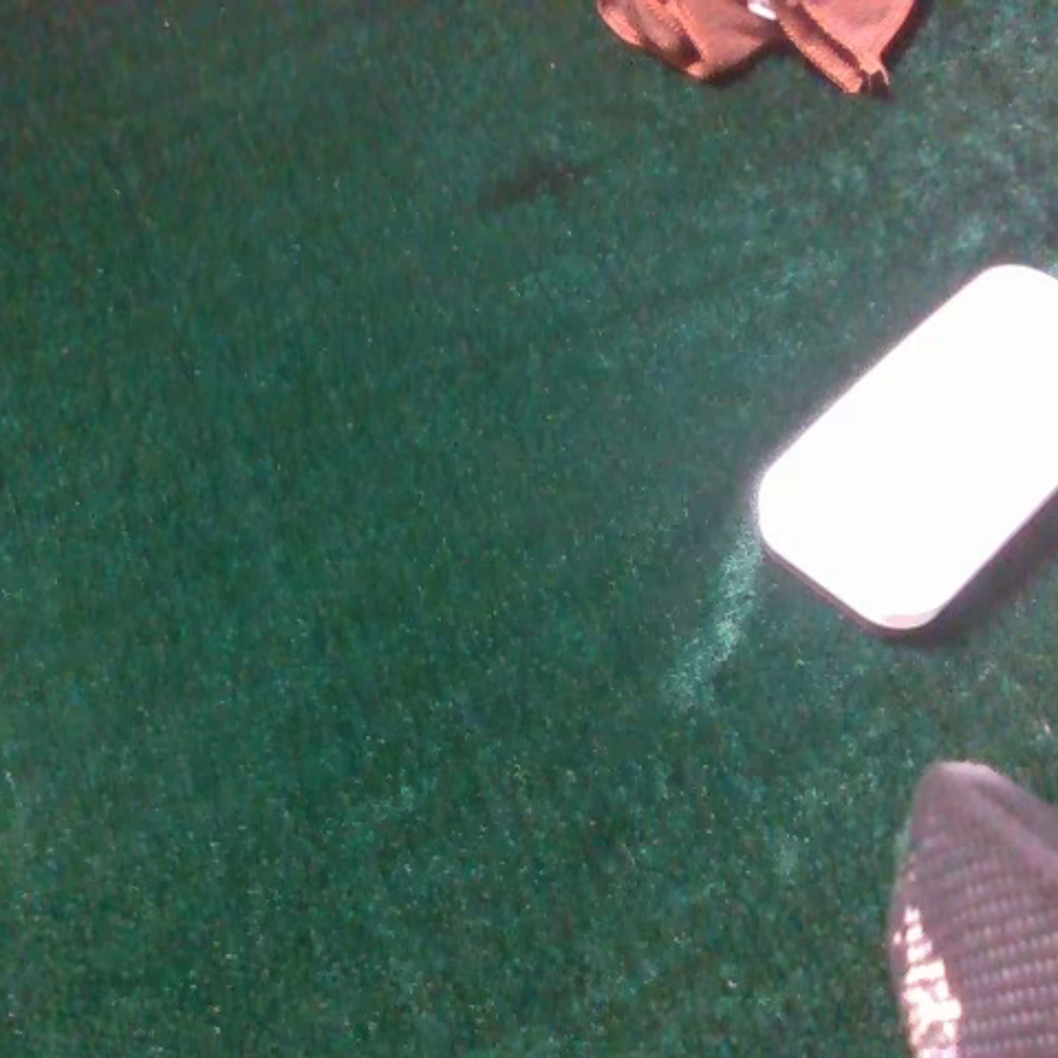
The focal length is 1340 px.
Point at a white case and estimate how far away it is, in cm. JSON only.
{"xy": [926, 446], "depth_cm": 39.6}
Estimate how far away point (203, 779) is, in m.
0.390
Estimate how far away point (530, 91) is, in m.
0.529
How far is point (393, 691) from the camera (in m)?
0.398
